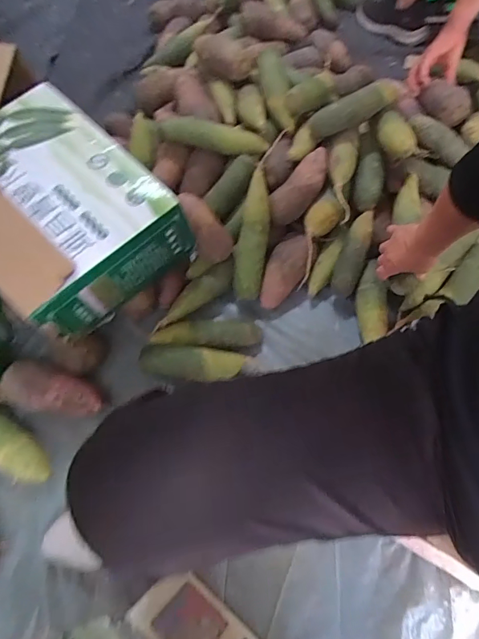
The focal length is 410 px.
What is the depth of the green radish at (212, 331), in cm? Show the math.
Edges: (150, 336), (262, 336)
True span: about 19.8 cm
Span in the image = 262 - 150 = 112 px
Distance = focal length * true span / span in the image = 410 * 19.8 / 112 = 72.5 cm
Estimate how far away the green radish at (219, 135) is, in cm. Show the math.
Edges: (156, 122), (269, 147)
True span: about 22.3 cm
Span in the image = sqrt((269 - 156)^2 + (147 - 122)^2) = 116 px
Distance = focal length * true span / span in the image = 410 * 22.3 / 116 = 78.8 cm
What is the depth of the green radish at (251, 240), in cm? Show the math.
Edges: (262, 162), (240, 300)
True span: about 25.7 cm
Span in the image = sqrt((262 - 240)^2 + (300 - 162)^2) = 140 px
Distance = focal length * true span / span in the image = 410 * 25.7 / 140 = 75.3 cm
